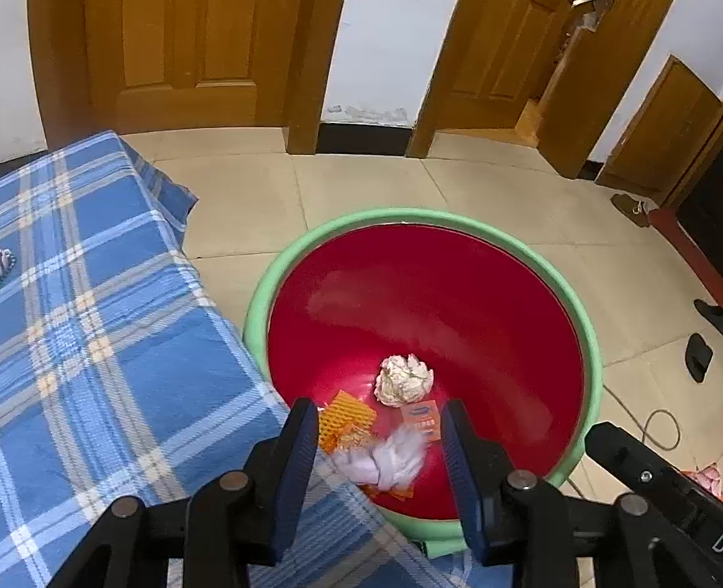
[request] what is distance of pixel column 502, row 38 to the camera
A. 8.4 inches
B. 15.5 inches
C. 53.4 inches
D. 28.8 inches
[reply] C.
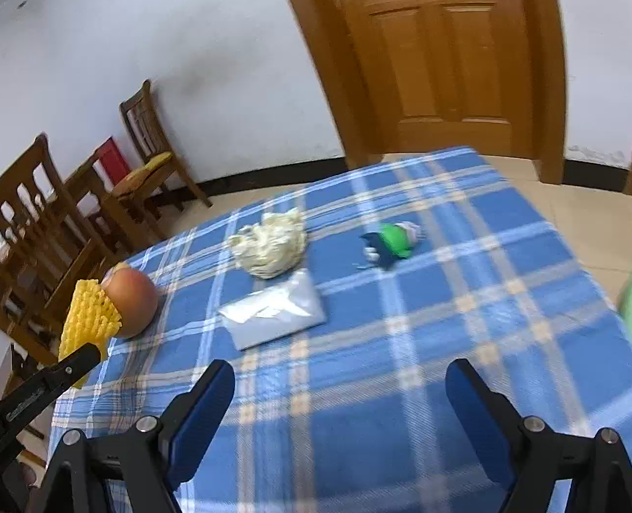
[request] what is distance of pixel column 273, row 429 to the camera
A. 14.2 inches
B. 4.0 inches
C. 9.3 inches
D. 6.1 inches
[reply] D.
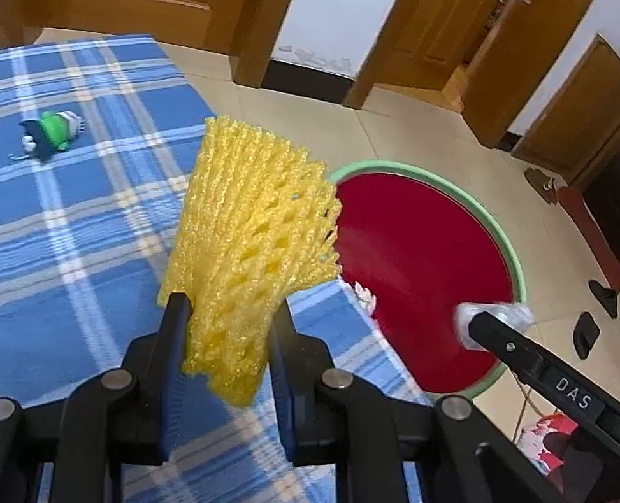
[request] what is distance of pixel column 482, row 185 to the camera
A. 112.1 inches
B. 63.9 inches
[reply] B.
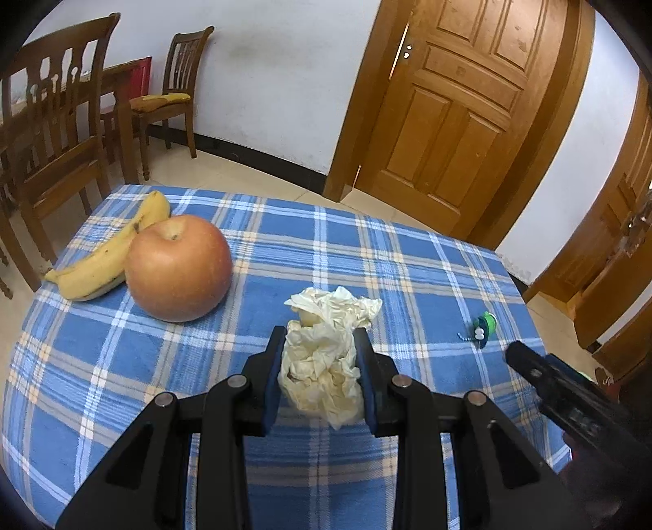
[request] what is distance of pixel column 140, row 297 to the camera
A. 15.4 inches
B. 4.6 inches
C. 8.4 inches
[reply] B.
